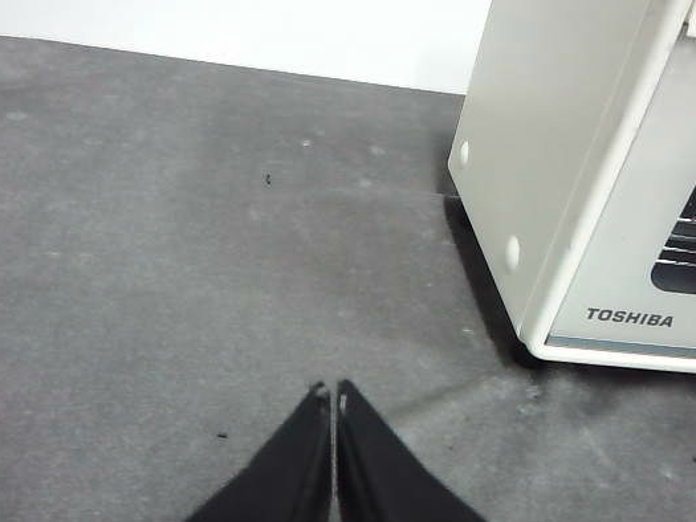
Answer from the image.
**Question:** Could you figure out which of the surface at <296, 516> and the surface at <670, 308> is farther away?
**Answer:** the surface at <670, 308>

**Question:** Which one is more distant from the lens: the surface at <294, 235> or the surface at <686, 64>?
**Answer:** the surface at <294, 235>

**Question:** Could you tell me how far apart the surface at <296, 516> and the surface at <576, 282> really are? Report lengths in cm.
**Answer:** approximately 21.9 centimeters

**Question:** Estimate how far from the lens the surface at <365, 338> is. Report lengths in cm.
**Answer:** approximately 32.0 centimeters

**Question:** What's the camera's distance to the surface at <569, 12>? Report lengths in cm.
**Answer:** approximately 27.1 centimeters

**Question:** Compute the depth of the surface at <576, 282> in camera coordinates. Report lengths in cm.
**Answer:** approximately 26.5 centimeters

